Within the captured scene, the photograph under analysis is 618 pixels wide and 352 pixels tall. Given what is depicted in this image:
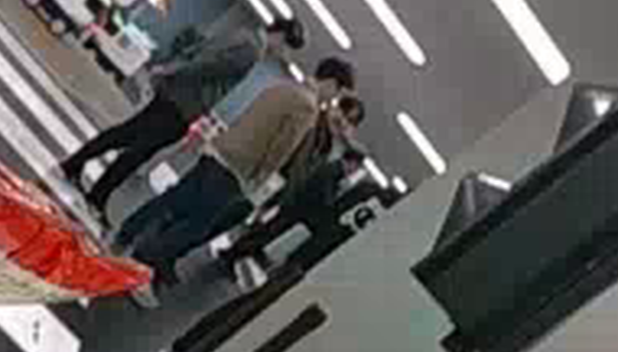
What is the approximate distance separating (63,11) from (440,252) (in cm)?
620.6

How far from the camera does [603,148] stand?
5.530ft

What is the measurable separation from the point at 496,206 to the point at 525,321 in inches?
10.14

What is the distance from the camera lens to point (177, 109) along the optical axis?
14.677 ft

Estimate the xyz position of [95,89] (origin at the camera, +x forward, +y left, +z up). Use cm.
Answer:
(715.7, 223.8, 91.1)

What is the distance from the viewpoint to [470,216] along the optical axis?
1806 mm

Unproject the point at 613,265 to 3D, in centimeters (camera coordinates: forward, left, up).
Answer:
(160.5, -60.9, -18.5)

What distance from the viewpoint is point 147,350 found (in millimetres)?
3421

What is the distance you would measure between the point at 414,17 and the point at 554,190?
4.61m

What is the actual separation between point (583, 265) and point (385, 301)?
1025 mm

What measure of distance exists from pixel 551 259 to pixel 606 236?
12.2 cm

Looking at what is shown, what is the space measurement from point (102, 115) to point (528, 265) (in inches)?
221.44

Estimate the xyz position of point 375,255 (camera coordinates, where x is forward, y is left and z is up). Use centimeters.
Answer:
(289.6, -24.4, -31.5)

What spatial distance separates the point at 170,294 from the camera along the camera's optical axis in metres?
4.57

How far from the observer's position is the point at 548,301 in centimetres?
162.8

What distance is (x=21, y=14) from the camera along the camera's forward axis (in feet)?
21.54

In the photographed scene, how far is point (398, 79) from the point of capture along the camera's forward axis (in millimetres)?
8032

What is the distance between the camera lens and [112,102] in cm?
727.5
